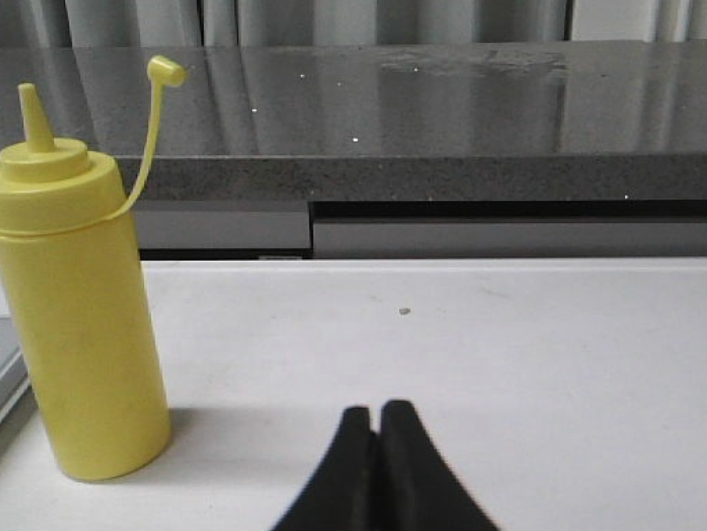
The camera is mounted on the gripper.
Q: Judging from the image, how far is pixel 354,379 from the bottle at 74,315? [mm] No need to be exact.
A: That's roughly 183mm.
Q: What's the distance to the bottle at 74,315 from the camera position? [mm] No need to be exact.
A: Roughly 322mm.
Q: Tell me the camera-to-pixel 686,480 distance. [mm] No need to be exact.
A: About 347mm from the camera.
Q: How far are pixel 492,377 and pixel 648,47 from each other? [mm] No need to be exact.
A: About 760mm.
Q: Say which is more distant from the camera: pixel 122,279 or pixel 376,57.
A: It would be pixel 376,57.
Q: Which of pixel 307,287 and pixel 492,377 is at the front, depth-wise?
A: Pixel 492,377 is nearer the lens.
